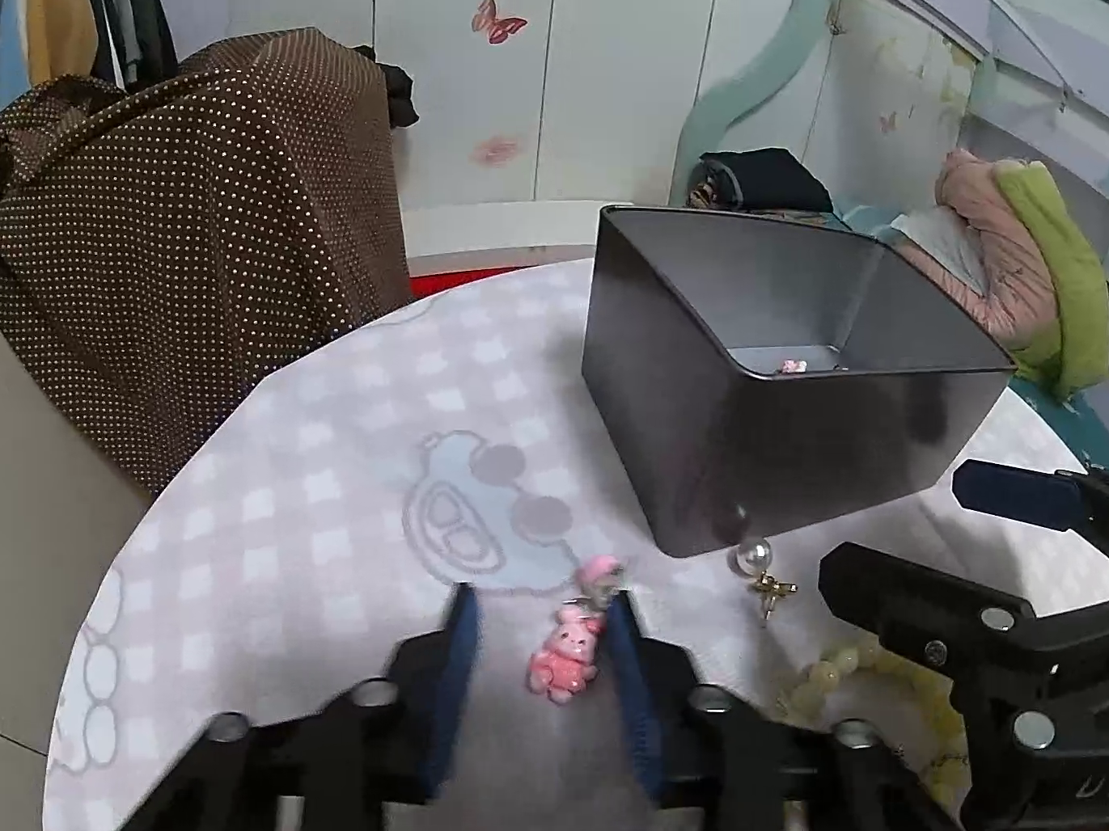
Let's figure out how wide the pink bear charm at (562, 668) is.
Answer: 15 millimeters or so.
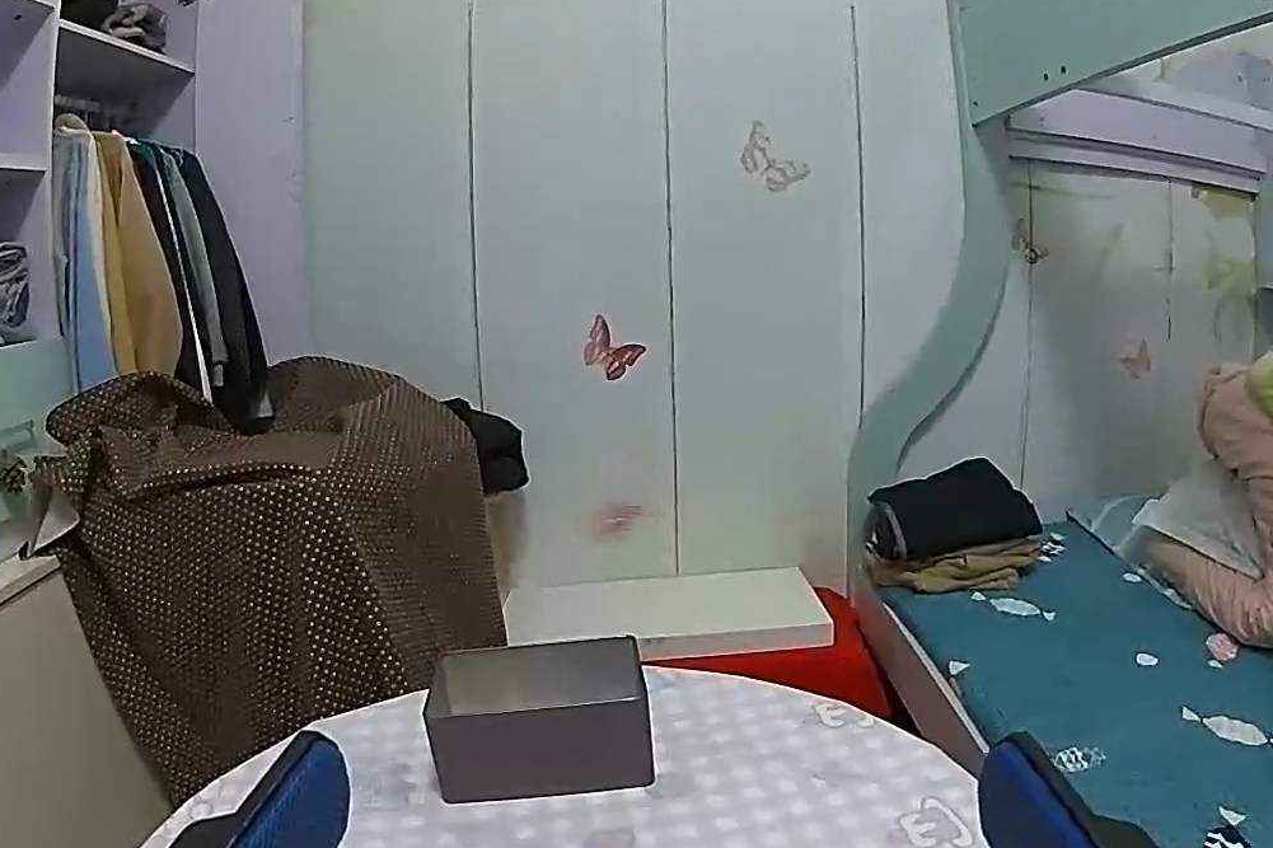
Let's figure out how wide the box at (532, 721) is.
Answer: 140 millimeters or so.
